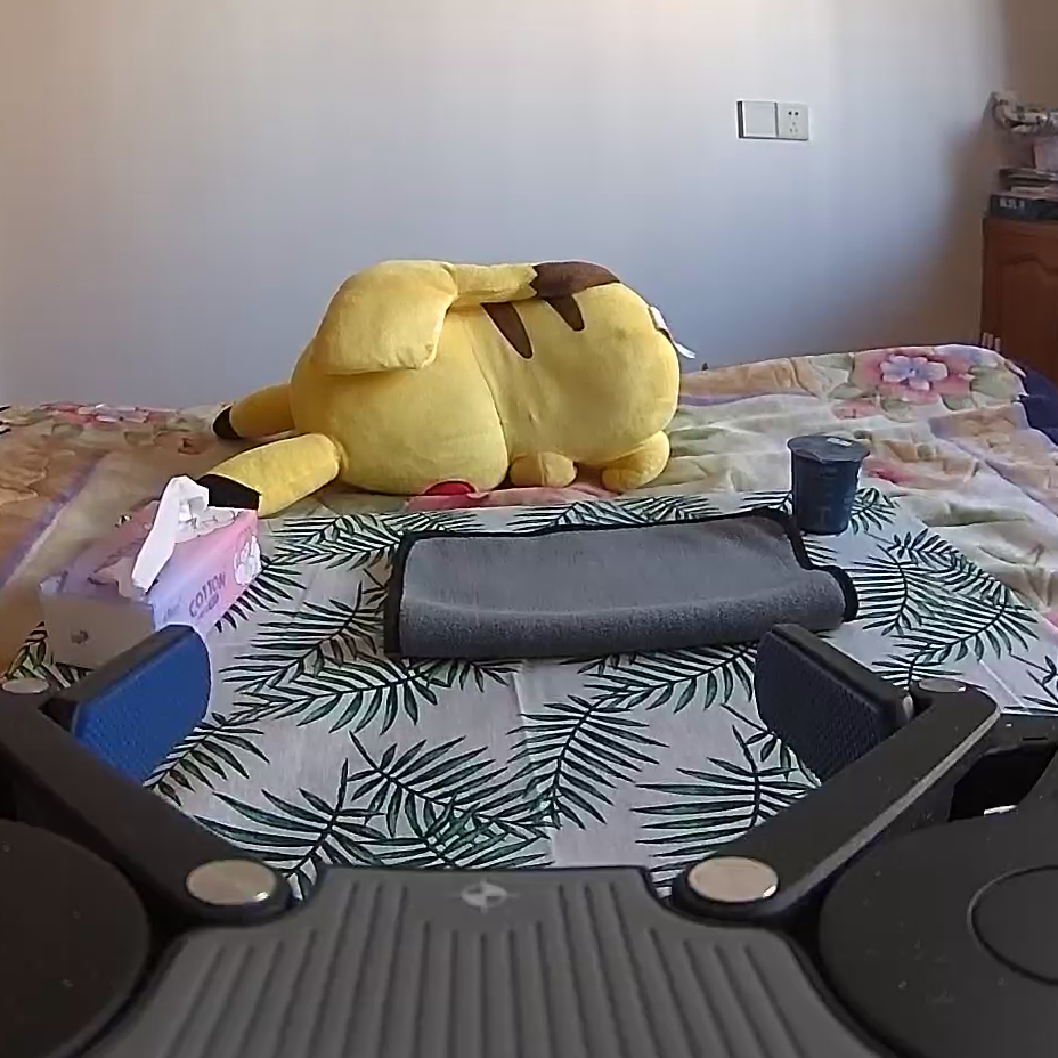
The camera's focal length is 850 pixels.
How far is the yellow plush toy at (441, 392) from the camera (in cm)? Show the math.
Actual size ≈ 20.9 cm
Endpoints: (433, 263), (447, 480)
Size in pixels = √((447 - 433)² + (480 - 263)²) = 217 px
Distance from the camera = focal length · actual size / size in pixels = 850 · 20.9 / 217 = 81.9 cm
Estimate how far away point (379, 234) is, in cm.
174.4
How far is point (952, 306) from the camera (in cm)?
183.3
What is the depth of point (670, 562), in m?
0.58
